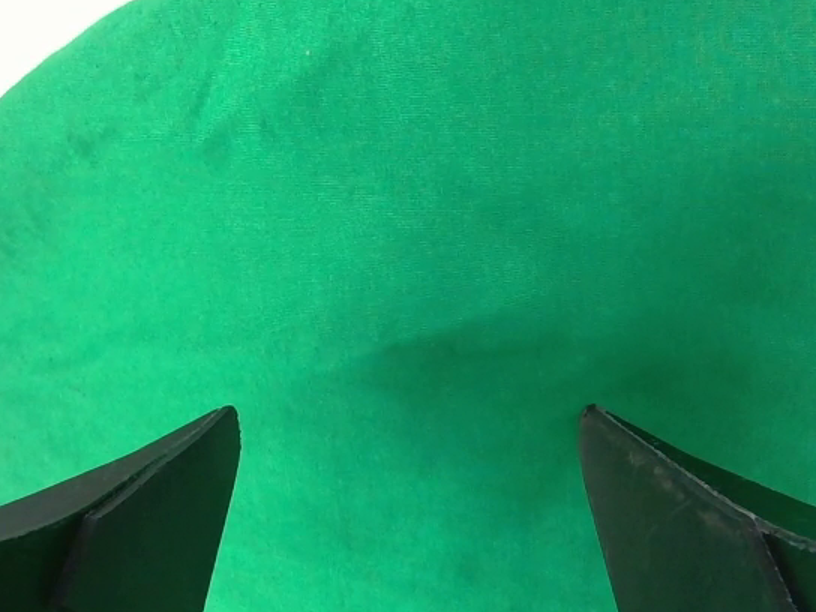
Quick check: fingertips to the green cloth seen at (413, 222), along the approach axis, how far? The green cloth seen at (413, 222) is 0.043 m ahead.
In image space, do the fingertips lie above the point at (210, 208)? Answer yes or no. No.
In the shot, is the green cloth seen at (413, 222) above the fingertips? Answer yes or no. Yes.
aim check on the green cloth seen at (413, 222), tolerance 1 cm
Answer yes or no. no
